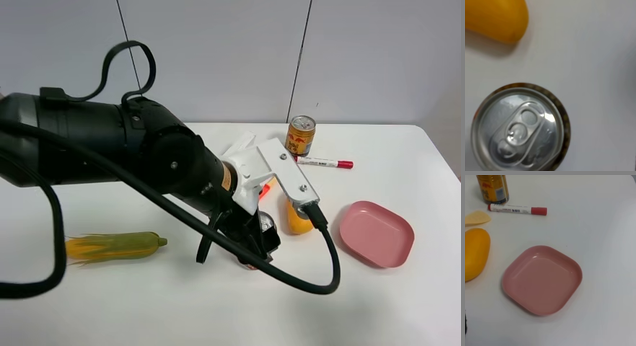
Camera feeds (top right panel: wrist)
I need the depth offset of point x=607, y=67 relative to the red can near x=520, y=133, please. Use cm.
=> 11.6 cm
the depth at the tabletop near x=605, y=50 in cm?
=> 27.3 cm
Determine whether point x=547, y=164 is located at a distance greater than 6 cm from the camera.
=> yes
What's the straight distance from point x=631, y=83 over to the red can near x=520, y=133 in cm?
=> 15.2 cm
